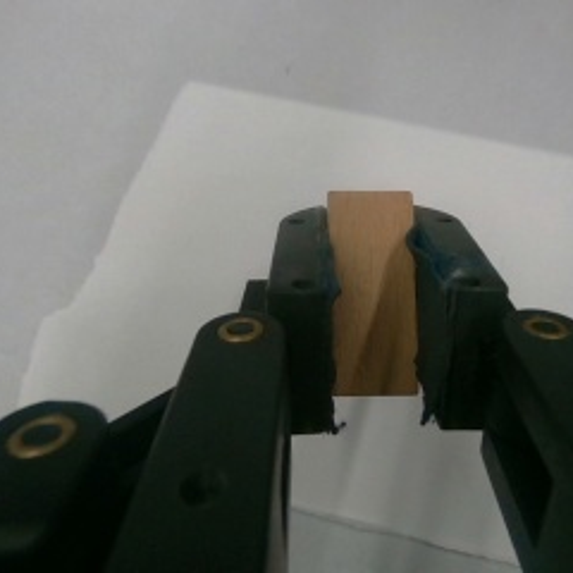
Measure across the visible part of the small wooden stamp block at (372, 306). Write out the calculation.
True size ~ 3.9 cm
Opposite edges: (370, 191), (375, 394)
Apparent size = sqrt((375 - 370)**2 + (394 - 191)**2) = 203 px
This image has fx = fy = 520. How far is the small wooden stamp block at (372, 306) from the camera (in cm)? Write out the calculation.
Depth = focal length * true size / apparent size = 520 * 3.9 / 203 = 10.0 cm
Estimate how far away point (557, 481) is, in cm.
6.0
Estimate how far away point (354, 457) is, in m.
0.13
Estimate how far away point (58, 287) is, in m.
0.14
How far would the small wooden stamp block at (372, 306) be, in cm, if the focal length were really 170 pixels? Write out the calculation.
Depth = focal length * true size / apparent size = 170 * 3.9 / 203 = 3.3 cm
